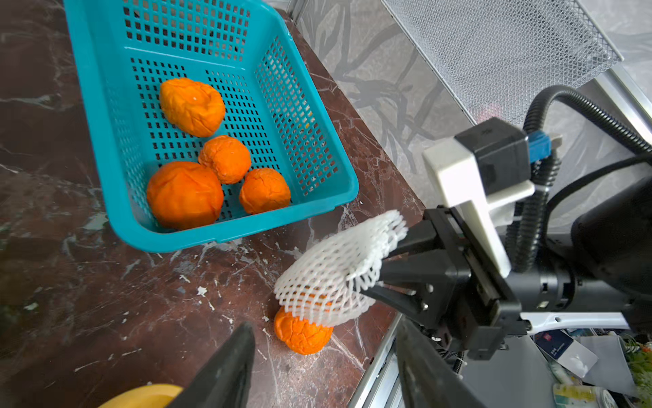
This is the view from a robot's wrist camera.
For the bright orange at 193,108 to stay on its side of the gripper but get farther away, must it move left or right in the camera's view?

left

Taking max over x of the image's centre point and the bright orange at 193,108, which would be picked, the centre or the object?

the centre

